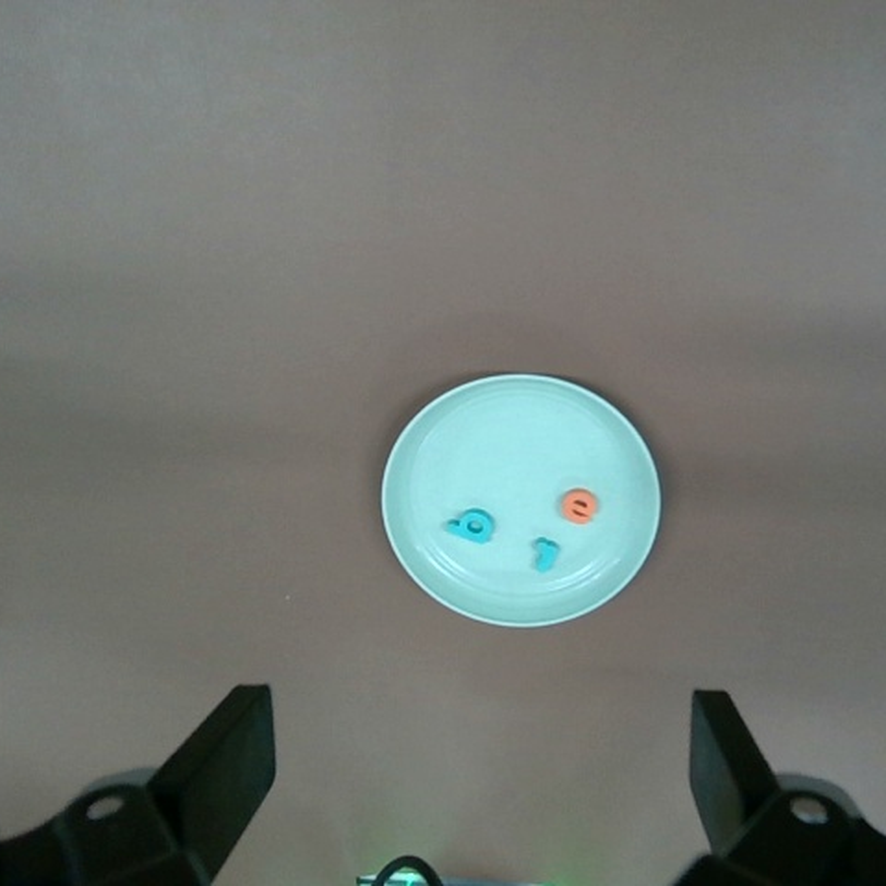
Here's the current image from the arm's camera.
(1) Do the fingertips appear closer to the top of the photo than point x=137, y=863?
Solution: yes
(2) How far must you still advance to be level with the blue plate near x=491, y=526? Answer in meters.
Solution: 0.368
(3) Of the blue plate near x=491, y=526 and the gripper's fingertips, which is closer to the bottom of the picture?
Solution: the gripper's fingertips
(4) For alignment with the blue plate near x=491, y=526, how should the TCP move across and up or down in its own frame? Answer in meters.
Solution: left 0.019, down 0.044
